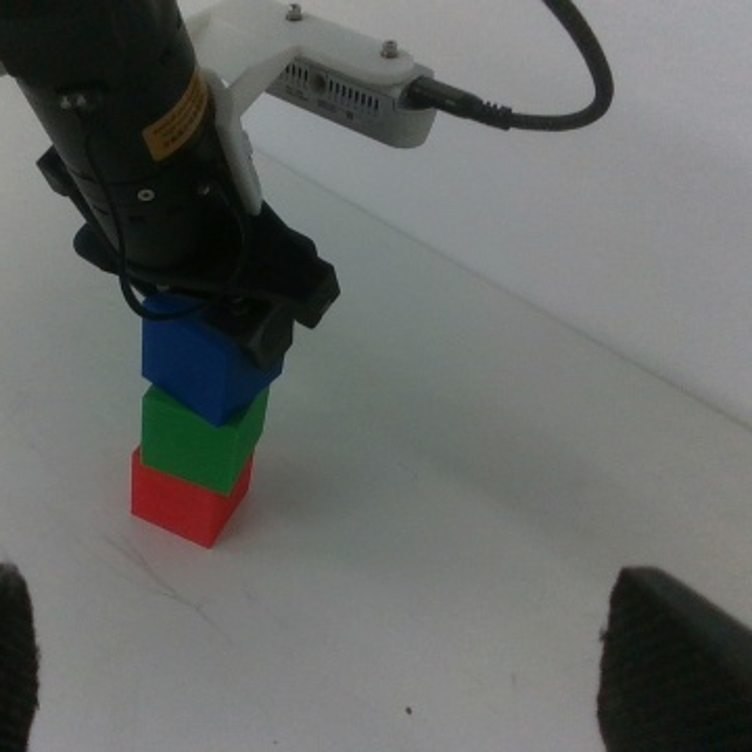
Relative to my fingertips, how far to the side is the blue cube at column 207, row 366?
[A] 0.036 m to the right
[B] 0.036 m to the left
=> B
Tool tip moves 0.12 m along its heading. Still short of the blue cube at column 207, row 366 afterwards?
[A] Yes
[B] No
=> A
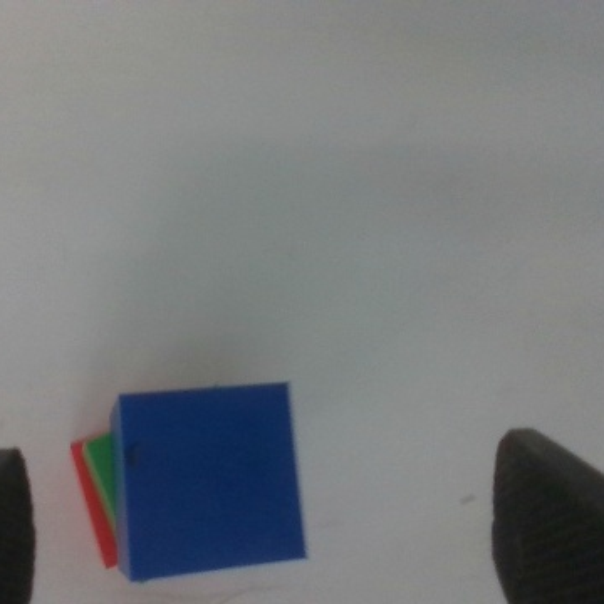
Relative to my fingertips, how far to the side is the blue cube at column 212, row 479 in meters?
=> 0.015 m to the left
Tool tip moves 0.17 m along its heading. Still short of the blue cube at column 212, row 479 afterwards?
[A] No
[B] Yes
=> A
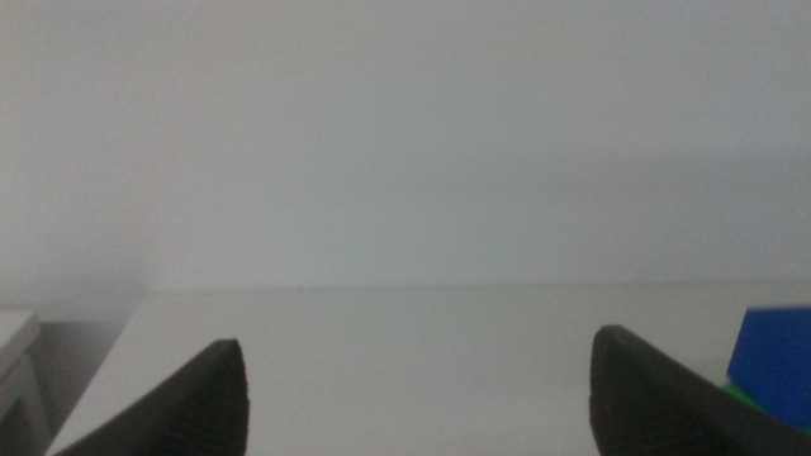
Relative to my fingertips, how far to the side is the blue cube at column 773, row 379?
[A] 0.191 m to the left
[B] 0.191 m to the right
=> B
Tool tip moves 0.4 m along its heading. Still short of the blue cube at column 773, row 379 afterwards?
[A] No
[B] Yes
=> A
